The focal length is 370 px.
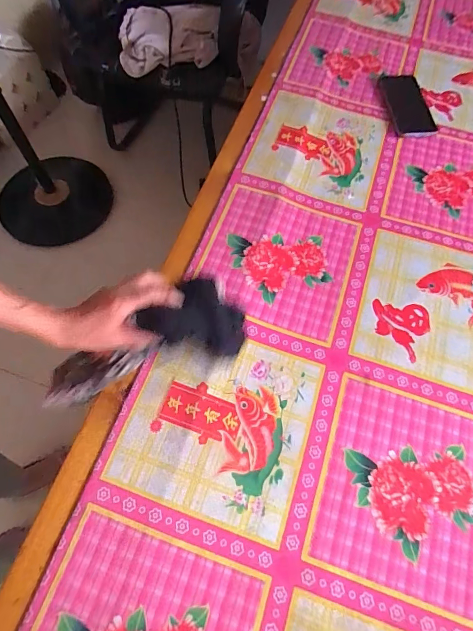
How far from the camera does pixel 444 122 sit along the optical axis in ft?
2.447

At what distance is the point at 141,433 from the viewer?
0.461 meters

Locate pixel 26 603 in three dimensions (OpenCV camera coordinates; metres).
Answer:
(-0.223, 0.307, 0.389)

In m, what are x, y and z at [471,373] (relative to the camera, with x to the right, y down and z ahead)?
(0.324, 0.080, 0.518)

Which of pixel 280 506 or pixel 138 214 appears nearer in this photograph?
pixel 280 506

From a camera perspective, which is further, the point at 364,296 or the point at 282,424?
the point at 364,296

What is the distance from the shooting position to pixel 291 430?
1.563 feet

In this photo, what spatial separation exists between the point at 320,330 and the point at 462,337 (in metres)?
0.202

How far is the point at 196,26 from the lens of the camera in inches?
43.07

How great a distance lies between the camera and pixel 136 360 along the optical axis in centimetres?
48.6

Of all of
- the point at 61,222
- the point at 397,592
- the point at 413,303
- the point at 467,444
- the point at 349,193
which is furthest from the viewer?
the point at 61,222

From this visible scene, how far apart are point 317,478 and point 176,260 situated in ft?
1.167

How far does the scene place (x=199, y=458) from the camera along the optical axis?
0.454 meters

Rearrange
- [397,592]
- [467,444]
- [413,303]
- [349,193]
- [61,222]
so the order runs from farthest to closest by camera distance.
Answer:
[61,222] > [349,193] > [413,303] > [467,444] > [397,592]

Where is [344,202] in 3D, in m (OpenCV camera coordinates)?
(0.185, -0.194, 0.646)

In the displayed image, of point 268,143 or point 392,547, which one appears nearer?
point 392,547

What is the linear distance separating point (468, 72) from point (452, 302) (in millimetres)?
570

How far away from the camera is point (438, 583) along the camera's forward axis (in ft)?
1.358

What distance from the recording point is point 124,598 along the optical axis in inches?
15.43

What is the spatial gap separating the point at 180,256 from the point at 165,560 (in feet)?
1.291

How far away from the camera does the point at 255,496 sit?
17.43 inches

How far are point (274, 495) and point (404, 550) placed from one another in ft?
0.513

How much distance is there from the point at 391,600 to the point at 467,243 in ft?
1.706
